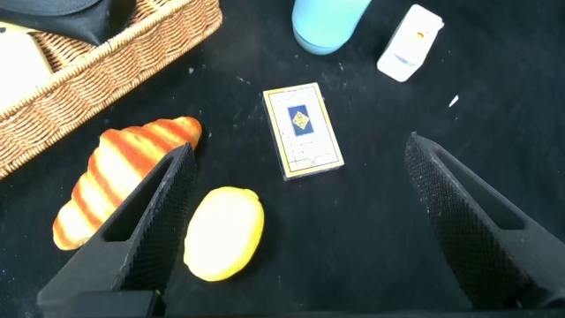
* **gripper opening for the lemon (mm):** 56
